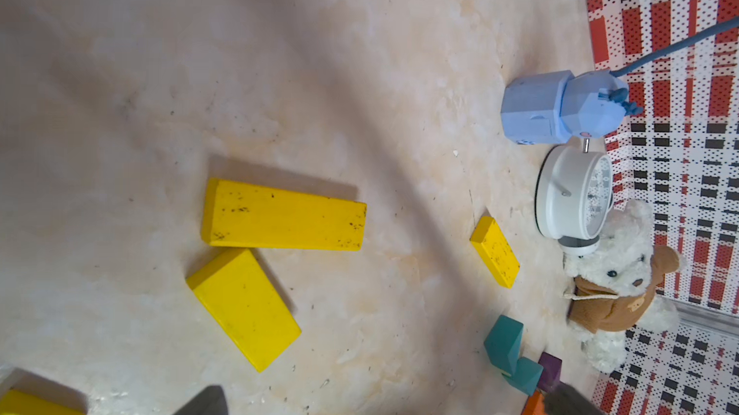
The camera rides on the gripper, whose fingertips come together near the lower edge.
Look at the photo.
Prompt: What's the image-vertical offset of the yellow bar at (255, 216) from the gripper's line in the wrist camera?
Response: Up by 15 mm.

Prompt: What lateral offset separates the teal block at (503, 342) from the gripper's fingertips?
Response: Right by 132 mm.

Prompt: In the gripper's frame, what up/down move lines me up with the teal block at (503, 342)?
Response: Down by 195 mm.

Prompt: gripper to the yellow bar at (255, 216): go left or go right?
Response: Left.

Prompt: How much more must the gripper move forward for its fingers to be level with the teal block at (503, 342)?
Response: 210 mm.

